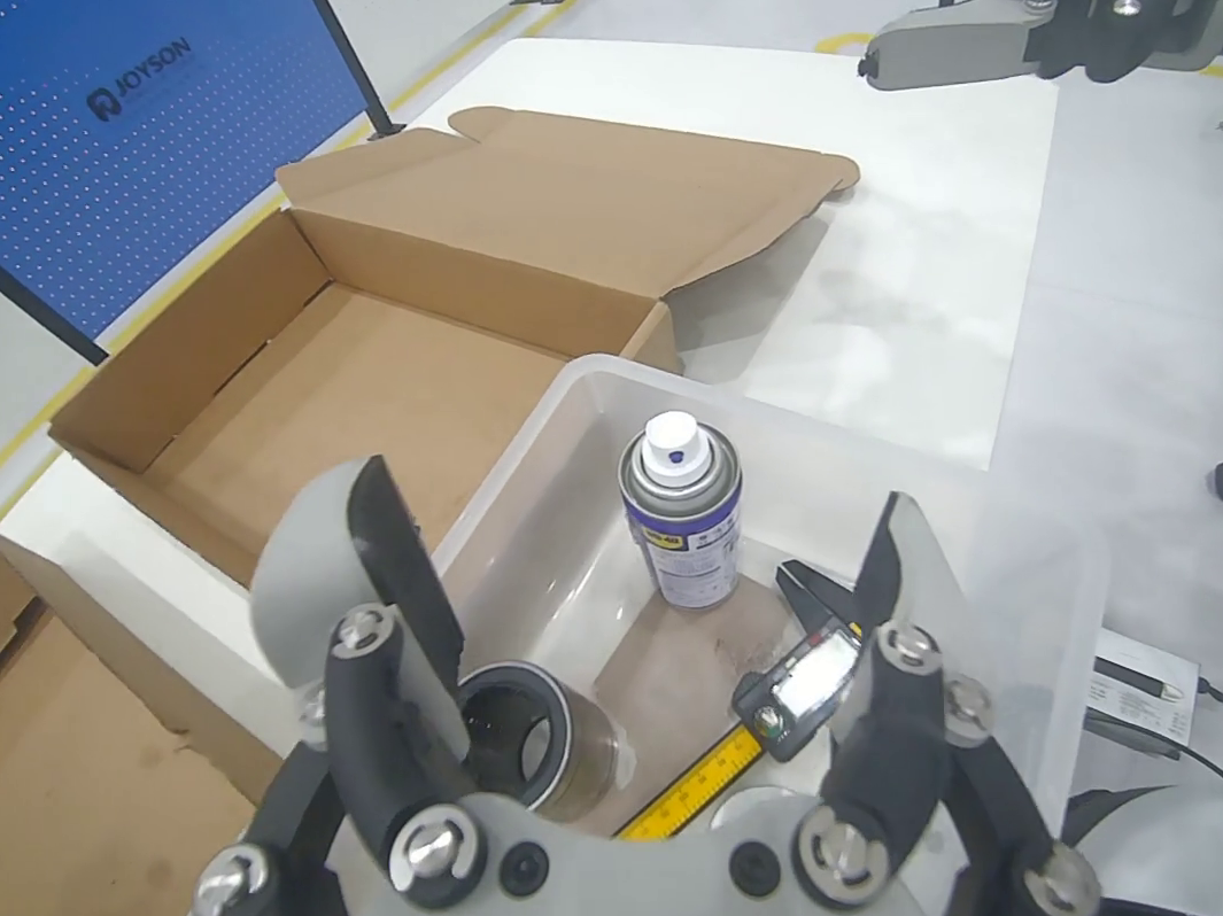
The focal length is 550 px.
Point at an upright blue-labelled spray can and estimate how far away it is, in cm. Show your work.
Position in the image: (679, 519)
Edges: (625, 509), (737, 509)
Size in pixels = 737 - 625 = 112 px
Physical size ~ 3.8 cm
Distance from the camera = focal length * physical size / size in pixels = 550 * 3.8 / 112 = 18.7 cm
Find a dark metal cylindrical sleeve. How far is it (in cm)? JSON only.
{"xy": [520, 735], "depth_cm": 20.1}
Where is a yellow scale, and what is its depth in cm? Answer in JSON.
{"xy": [798, 677], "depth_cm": 22.7}
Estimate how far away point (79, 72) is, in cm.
147.3
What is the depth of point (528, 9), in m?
2.824
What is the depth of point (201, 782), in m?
0.253
